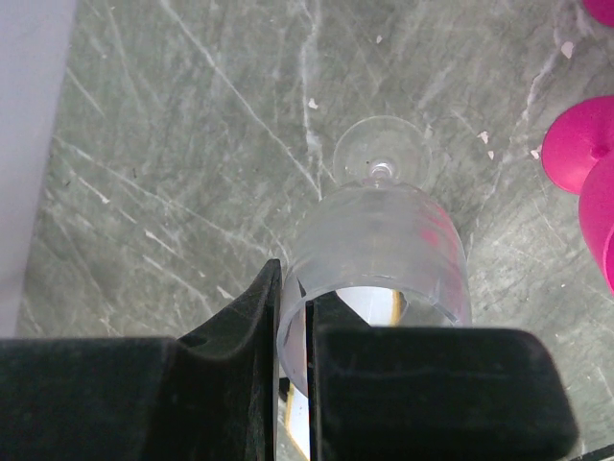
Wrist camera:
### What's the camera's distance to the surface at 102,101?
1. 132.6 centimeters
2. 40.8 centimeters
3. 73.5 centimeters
2

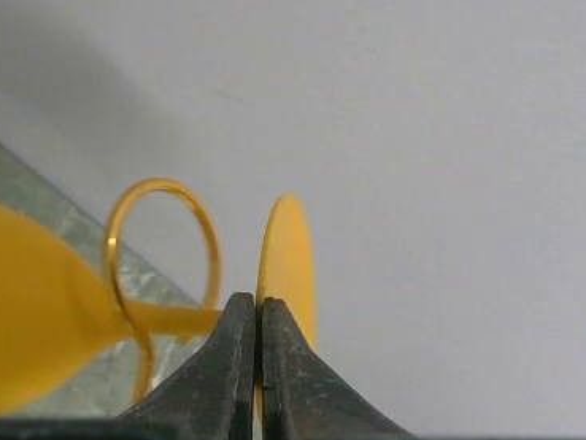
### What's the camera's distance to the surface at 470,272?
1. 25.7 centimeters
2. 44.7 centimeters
2

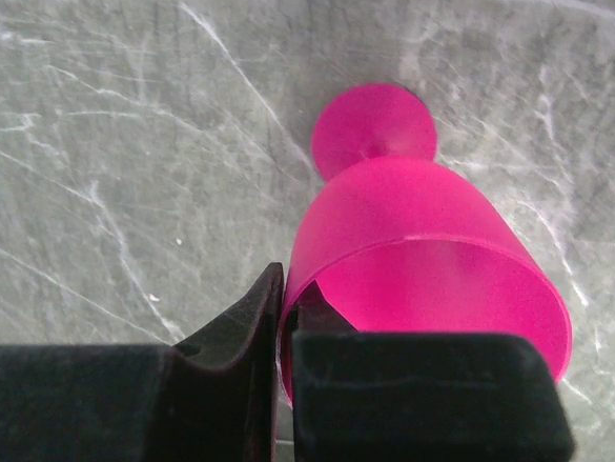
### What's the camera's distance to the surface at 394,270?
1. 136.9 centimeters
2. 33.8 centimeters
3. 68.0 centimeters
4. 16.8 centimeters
4

